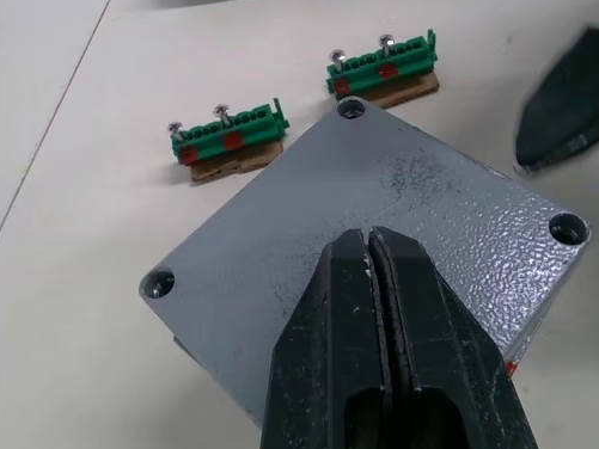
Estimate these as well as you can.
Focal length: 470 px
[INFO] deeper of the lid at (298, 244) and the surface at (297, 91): surface at (297, 91)
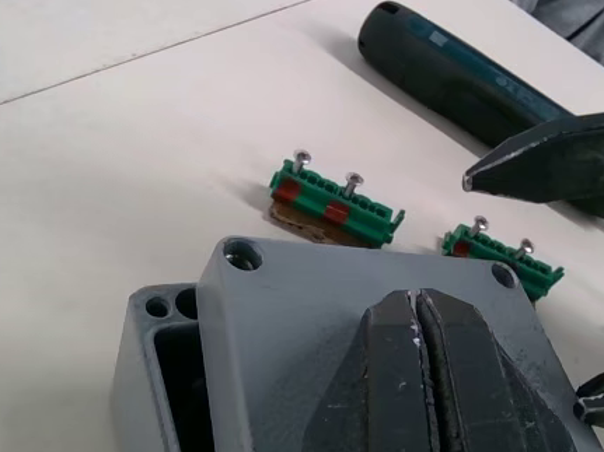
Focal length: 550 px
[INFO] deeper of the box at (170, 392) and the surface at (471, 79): surface at (471, 79)
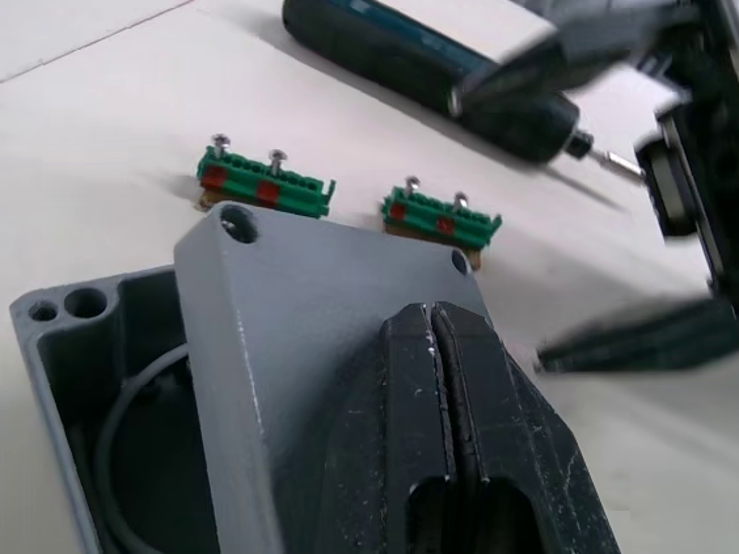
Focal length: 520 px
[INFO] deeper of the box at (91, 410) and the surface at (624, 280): surface at (624, 280)
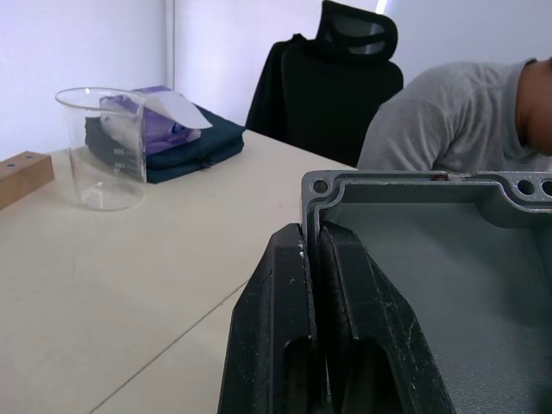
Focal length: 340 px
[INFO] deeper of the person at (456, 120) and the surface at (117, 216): person at (456, 120)
